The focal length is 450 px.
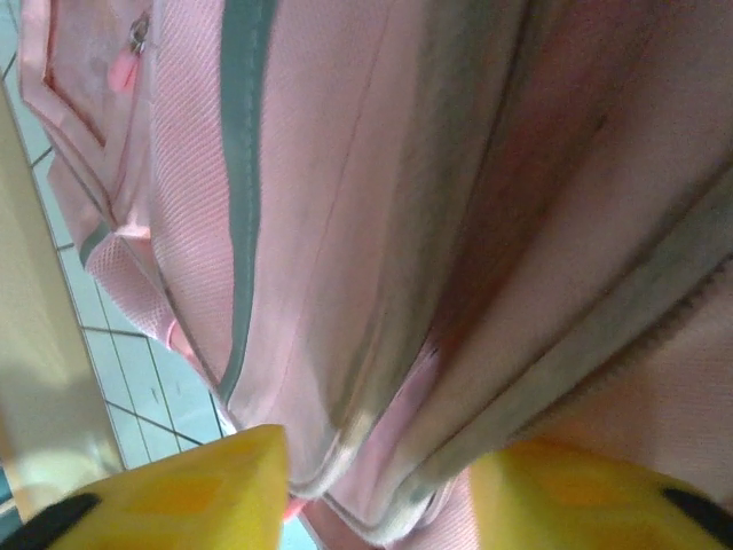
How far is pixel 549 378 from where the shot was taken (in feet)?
0.256

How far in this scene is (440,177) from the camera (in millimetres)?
88

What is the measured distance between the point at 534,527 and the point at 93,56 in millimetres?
279

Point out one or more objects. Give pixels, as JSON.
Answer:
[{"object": "student bag", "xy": [377, 229]}]

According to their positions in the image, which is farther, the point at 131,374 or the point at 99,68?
the point at 131,374

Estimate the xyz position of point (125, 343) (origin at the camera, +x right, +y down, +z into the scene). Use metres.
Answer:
(-0.251, 0.066, 0.469)

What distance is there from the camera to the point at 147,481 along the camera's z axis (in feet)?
0.223

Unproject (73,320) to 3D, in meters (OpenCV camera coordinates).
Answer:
(-0.398, 0.055, 0.610)

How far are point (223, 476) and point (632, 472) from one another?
0.205 feet

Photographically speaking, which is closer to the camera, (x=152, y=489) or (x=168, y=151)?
(x=152, y=489)

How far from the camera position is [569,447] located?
0.253 ft

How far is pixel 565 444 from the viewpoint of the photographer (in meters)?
0.078

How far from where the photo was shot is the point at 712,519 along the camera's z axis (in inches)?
2.22

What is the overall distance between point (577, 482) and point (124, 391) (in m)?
0.553

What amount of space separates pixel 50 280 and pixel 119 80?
49.2cm

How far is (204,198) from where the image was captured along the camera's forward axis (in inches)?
5.65

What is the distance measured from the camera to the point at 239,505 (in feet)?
0.206

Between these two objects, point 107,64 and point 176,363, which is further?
point 176,363
